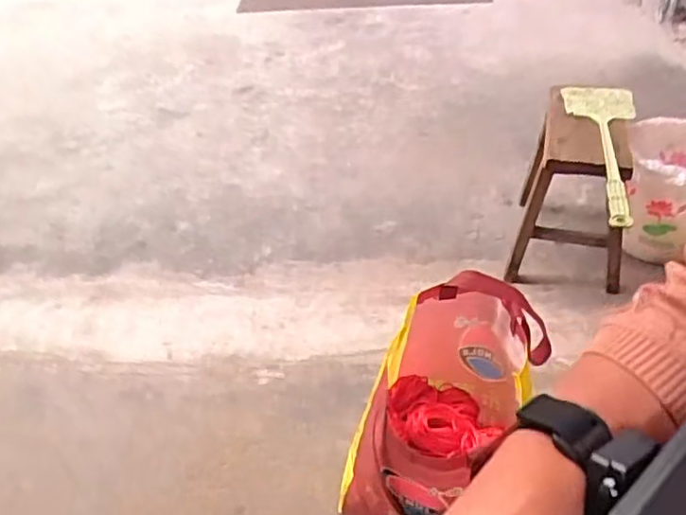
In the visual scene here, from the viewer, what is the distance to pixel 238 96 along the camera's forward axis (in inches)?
71.29

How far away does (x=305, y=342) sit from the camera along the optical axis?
116.3 centimetres

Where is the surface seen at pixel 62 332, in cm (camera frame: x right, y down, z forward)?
(-52.8, 14.2, 121.0)

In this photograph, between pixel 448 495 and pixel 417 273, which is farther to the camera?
pixel 417 273

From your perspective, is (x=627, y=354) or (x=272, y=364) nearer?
(x=627, y=354)

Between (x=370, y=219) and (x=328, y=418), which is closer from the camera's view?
(x=328, y=418)

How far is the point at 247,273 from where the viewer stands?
52.83 inches

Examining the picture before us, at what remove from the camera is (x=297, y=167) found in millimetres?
1617

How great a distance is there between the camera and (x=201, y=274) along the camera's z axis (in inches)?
53.04

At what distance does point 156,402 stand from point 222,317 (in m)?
0.214

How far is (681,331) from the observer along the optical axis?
0.326m

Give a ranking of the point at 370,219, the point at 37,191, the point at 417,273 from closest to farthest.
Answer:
the point at 417,273, the point at 370,219, the point at 37,191

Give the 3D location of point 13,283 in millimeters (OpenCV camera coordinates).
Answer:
(-699, 55, 1364)

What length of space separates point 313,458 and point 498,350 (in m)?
0.335

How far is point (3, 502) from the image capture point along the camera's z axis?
92.8 centimetres

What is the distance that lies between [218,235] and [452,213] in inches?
20.59

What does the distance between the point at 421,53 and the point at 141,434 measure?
127.9 cm

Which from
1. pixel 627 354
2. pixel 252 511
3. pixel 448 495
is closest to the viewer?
pixel 627 354

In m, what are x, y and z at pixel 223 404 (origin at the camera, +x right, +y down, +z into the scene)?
(-0.195, 0.241, 1.053)

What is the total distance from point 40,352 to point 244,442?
1.479ft

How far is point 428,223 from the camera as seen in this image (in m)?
1.401

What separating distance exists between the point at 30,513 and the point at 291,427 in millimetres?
390

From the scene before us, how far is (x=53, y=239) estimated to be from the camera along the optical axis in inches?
57.79
